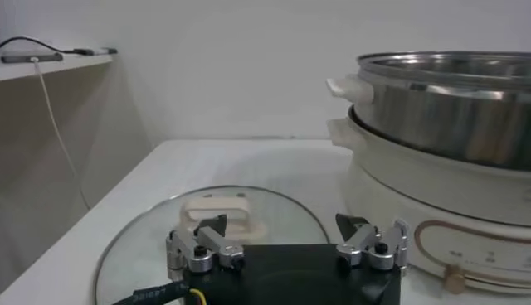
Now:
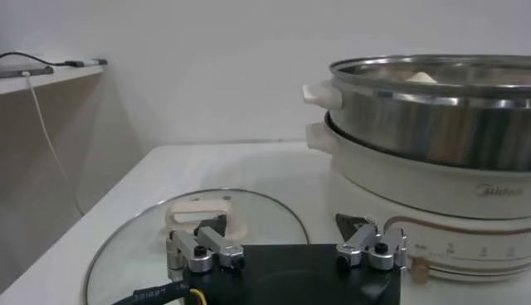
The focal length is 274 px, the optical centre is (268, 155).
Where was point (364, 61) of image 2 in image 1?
[393, 56]
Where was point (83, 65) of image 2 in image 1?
[92, 53]
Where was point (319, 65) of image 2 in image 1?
[338, 60]
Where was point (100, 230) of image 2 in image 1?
[109, 225]
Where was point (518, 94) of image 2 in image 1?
out of view
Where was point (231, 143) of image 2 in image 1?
[241, 139]
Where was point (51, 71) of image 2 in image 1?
[60, 58]
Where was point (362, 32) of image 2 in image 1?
[382, 27]
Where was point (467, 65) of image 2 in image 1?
[504, 63]
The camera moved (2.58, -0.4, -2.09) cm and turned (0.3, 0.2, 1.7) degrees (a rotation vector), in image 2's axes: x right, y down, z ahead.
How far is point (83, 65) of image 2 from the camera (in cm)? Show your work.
Same point in image 1: (92, 53)
Lens distortion: small
With the camera's turn undone = (92, 53) rotated by (-0.3, -0.2, -1.7) degrees = (88, 60)
Shift in x = 88 - 83 = 5 px, too small to triangulate
Depth ≈ 60.2 cm
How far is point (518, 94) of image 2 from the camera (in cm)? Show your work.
Same point in image 1: out of view, so can't triangulate
Depth ≈ 21.2 cm
